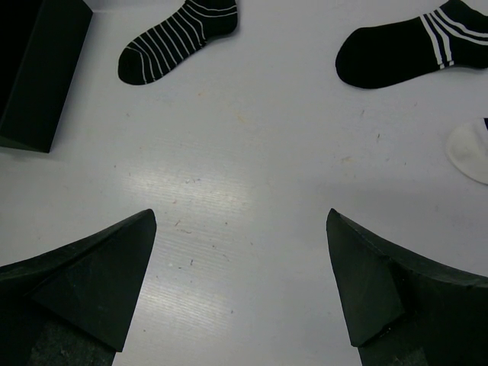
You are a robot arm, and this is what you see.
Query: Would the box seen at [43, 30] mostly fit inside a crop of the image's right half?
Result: no
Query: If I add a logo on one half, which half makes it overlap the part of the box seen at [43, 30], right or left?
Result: left
